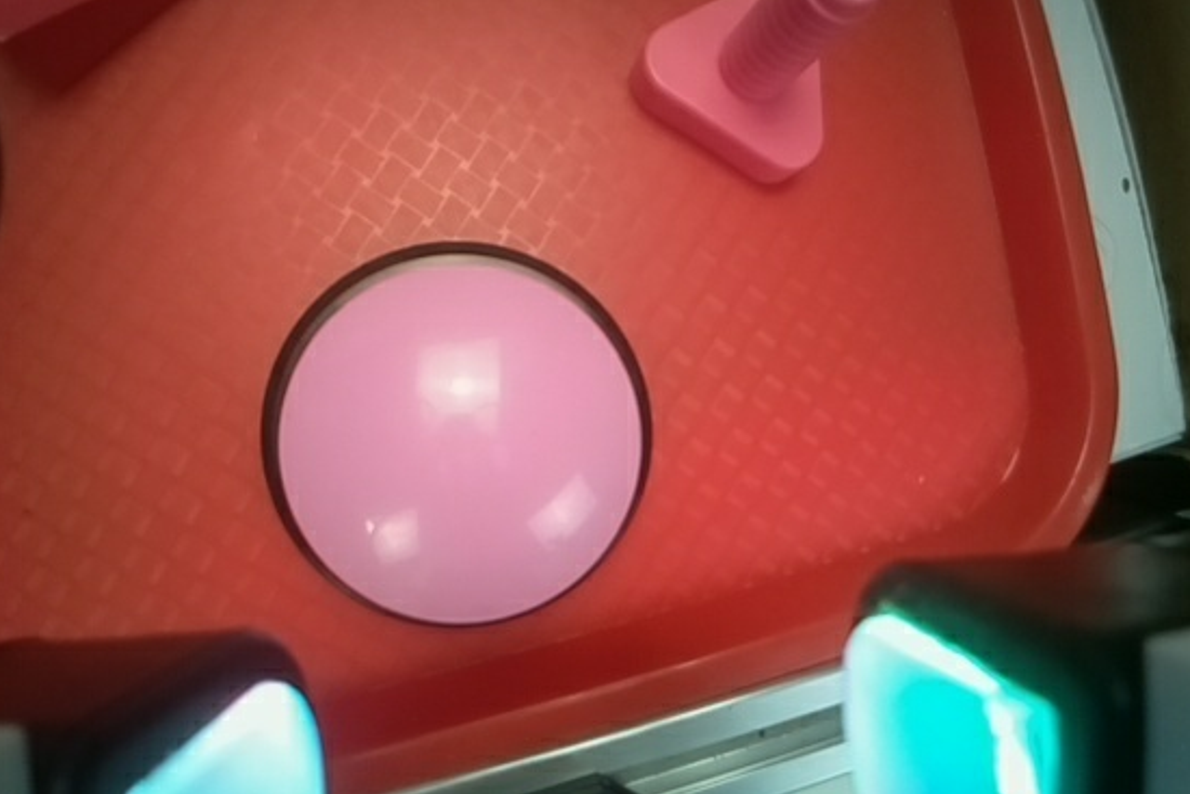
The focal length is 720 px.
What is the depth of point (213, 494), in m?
0.157
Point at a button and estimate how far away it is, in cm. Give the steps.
Pixel: (459, 438)
Edge pixels: (304, 319), (609, 548)
Size in pixels = √((609 - 304)² + (548 - 319)²) = 381 px
True size ≈ 7.5 cm
Depth = focal length · true size / size in pixels = 720 · 7.5 / 381 = 14.2 cm
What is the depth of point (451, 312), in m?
0.135
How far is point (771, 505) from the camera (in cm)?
18.1
